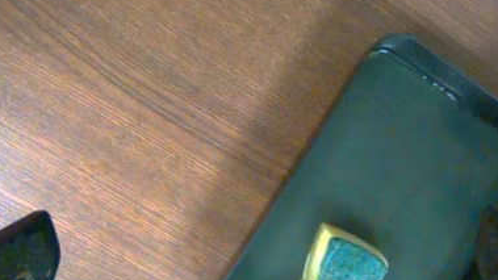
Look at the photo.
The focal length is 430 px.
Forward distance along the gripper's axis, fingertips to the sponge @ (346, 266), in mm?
152 mm
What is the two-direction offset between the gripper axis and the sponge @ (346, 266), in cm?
5.6 cm to the right, 18.9 cm down
